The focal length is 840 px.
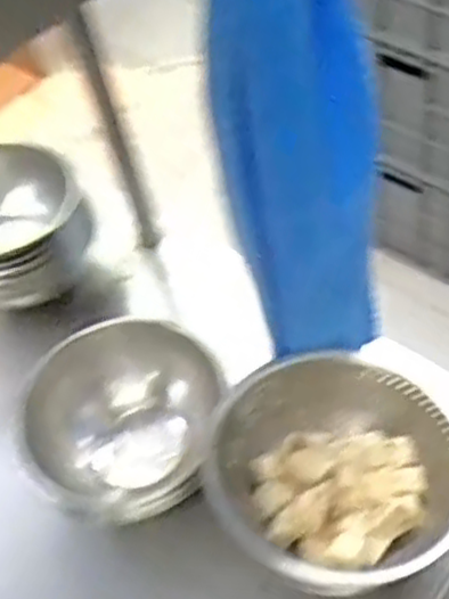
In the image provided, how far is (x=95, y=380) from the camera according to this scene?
0.705 meters

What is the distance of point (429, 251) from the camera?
6.354 ft

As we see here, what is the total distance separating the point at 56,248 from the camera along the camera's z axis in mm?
832

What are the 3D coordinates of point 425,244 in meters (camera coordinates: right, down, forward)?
(0.471, -0.130, 1.924)

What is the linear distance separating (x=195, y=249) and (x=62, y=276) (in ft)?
0.500

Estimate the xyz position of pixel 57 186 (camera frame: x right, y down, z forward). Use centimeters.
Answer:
(-16.2, -11.1, 83.9)

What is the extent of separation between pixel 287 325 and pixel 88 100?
0.296 meters

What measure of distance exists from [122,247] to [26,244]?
114mm

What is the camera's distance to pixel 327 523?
24.01 inches

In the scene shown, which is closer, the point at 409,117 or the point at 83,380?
the point at 83,380

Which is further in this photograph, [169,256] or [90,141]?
[169,256]

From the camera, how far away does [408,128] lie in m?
1.670

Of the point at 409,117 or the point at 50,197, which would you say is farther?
the point at 409,117

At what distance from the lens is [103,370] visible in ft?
2.375

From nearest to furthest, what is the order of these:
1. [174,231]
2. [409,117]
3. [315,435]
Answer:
[315,435] < [174,231] < [409,117]

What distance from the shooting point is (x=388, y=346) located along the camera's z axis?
796 mm

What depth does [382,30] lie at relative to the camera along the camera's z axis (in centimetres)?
155.0

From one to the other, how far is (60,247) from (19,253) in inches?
1.61

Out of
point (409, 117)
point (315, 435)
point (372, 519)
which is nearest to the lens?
point (372, 519)

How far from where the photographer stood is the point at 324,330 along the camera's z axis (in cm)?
68.0

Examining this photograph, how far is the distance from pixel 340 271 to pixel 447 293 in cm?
133.9

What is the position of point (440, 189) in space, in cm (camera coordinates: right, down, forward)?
(46.9, -24.0, 178.0)

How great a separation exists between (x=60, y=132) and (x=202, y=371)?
0.935ft
